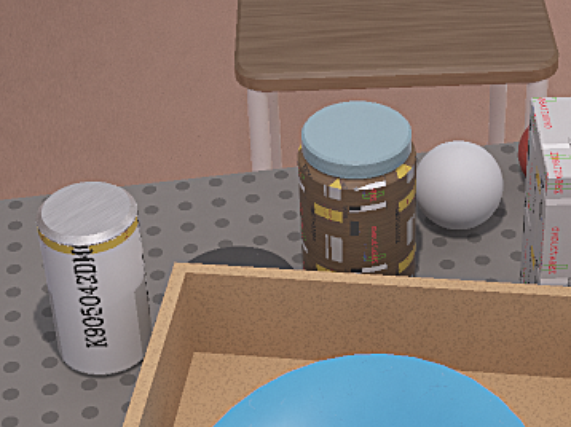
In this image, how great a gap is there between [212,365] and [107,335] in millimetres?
77

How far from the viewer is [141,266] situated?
1001 mm

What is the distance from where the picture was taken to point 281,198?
3.869ft

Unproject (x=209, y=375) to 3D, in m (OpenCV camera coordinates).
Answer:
(-0.051, 0.109, 1.023)

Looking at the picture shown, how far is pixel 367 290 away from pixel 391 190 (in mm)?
73

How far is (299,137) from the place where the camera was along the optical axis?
268.0 cm

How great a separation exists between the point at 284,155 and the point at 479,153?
5.053 ft

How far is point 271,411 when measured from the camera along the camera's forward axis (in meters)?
0.93

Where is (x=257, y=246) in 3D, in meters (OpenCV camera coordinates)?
(-0.021, 0.025, 1.134)

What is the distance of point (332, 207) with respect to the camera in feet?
3.33

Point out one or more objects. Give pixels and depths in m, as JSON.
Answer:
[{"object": "ball", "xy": [458, 185], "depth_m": 1.095}]

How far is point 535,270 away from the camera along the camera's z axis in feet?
3.27

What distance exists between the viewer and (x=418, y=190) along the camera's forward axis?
3.661 ft

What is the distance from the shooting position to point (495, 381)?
100.7cm
